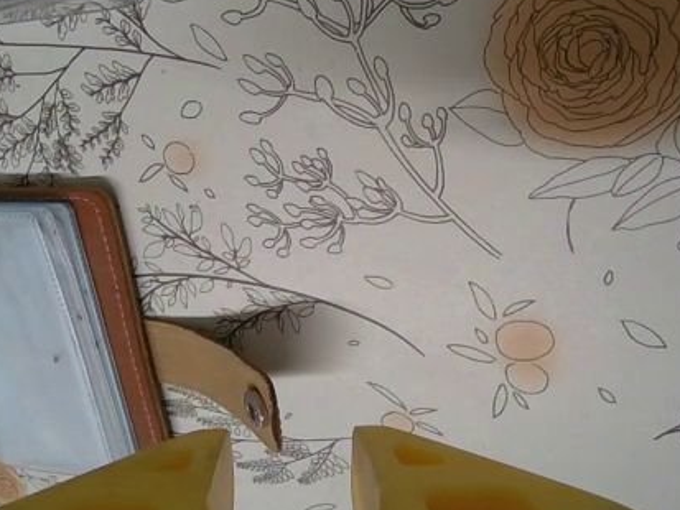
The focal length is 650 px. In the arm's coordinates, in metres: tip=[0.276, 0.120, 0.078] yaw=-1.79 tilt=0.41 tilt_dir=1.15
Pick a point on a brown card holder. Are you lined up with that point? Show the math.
Brown card holder: at (175, 356)
Where the gripper would land: (400, 267)
Gap right in the picture ≈ -0.065 m
Gap up in the picture ≈ -0.039 m
Picture right, in the arm's axes = (cos(yaw), sin(yaw)) = (cos(-1.79), sin(-1.79)) = (-0.217, -0.976)
Picture up, in the arm's axes = (-sin(yaw), cos(yaw)) = (0.976, -0.217)
Move = gap right × picture right + gap up × picture up = -0.065 × (-0.217, -0.976) + (-0.039) × (0.976, -0.217) = (-0.024, 0.072) m
Goal = tip + move = (0.276, 0.120) + (-0.024, 0.072) = (0.252, 0.192) m
Distance to move = √((-0.024)² + 0.072²) = 0.076 m
Lined up (within 0.02 m)? 0.076 ≥ 0.02, so no
